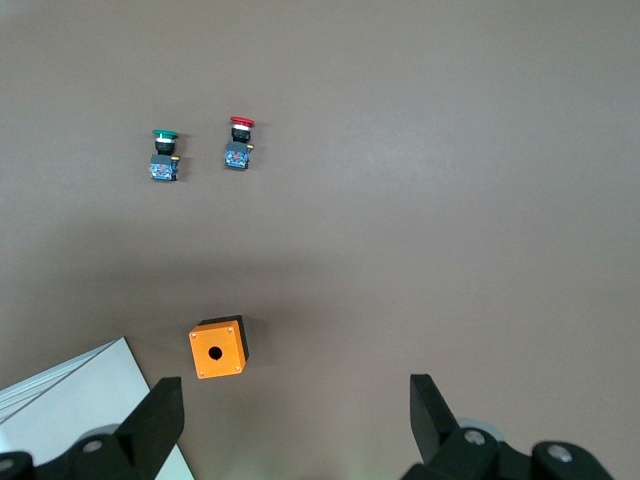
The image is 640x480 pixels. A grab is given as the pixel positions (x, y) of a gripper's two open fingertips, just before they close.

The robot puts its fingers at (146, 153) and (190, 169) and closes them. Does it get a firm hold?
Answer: Yes

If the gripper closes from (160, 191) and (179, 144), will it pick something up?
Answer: No

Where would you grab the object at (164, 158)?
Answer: [[144, 157], [188, 181]]

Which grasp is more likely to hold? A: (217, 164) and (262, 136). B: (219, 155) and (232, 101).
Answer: A

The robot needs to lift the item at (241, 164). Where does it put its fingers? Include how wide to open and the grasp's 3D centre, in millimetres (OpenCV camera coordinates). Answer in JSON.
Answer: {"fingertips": [[224, 140], [259, 147]], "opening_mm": 58, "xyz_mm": [-129, -157, 623]}

